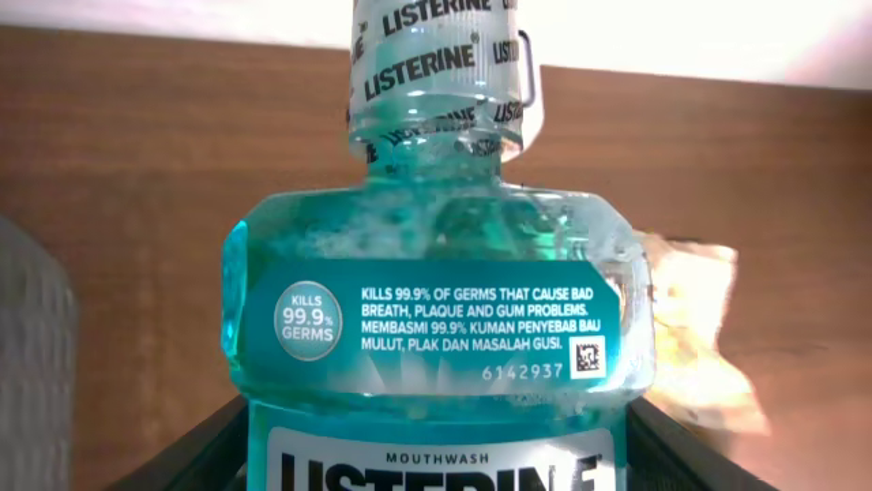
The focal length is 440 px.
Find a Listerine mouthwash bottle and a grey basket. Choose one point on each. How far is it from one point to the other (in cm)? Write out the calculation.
Listerine mouthwash bottle: pixel (438, 338), depth ≈ 6.3 cm
Grey basket: pixel (37, 300), depth ≈ 27.8 cm
Gap across the image ≈ 25.5 cm
Depth gap = 27.8 − 6.3 = 21.5 cm
Straight-line distance = √(gap across the image² + depth gap²) = √(25.5² + 21.5²) = 33.4 cm
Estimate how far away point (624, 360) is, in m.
0.067
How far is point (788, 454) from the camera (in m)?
0.520
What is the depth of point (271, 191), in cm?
43.6
